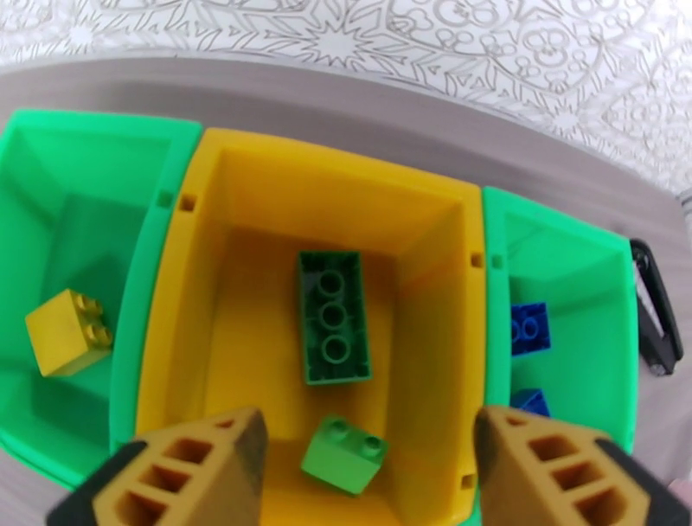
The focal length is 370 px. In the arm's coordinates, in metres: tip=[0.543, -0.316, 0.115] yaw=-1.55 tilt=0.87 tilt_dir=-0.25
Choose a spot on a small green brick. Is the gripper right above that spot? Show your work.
Small green brick: at (343, 454)
Where the gripper would land: (310, 403)
Gap right in the picture ≈ 0.011 m
Gap up in the picture ≈ -0.023 m
Picture right, in the arm's axes = (cos(yaw), sin(yaw)) = (cos(-1.55), sin(-1.55)) = (0.021, -1.000)
Picture up, in the arm's axes = (-sin(yaw), cos(yaw)) = (1.000, 0.021)
Move = gap right × picture right + gap up × picture up = 0.011 × (0.021, -1.000) + (-0.023) × (1.000, 0.021) = (-0.023, -0.011) m
New position = tip + move = (0.543, -0.316) + (-0.023, -0.011) = (0.520, -0.327) m
Length of the move = √((-0.023)² + (-0.011)²) = 0.025 m
Lined up (within 0.02 m)? 0.025 ≥ 0.02, so no
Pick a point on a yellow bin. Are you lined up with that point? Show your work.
Yellow bin: at (259, 190)
Where the gripper would land: (310, 403)
Gap right in the picture ≈ -0.034 m
Gap up in the picture ≈ 0.093 m
Picture right, in the arm's axes = (cos(yaw), sin(yaw)) = (cos(-1.55), sin(-1.55)) = (0.021, -1.000)
Picture up, in the arm's axes = (-sin(yaw), cos(yaw)) = (1.000, 0.021)
Move = gap right × picture right + gap up × picture up = -0.034 × (0.021, -1.000) + 0.093 × (1.000, 0.021) = (0.092, 0.036) m
New position = tip + move = (0.543, -0.316) + (0.092, 0.036) = (0.635, -0.280) m
Length of the move = √(0.092² + 0.036²) = 0.099 m
Lined up (within 0.02 m)? 0.099 ≥ 0.02, so no
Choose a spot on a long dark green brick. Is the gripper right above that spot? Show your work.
Long dark green brick: at (334, 317)
Where the gripper would land: (310, 403)
Gap right in the picture ≈ 0.008 m
Gap up in the picture ≈ 0.045 m
Picture right, in the arm's axes = (cos(yaw), sin(yaw)) = (cos(-1.55), sin(-1.55)) = (0.021, -1.000)
Picture up, in the arm's axes = (-sin(yaw), cos(yaw)) = (1.000, 0.021)
Move = gap right × picture right + gap up × picture up = 0.008 × (0.021, -1.000) + 0.045 × (1.000, 0.021) = (0.045, -0.007) m
New position = tip + move = (0.543, -0.316) + (0.045, -0.007) = (0.588, -0.323) m
Length of the move = √(0.045² + (-0.007)²) = 0.046 m
Lined up (within 0.02 m)? 0.046 ≥ 0.02, so no
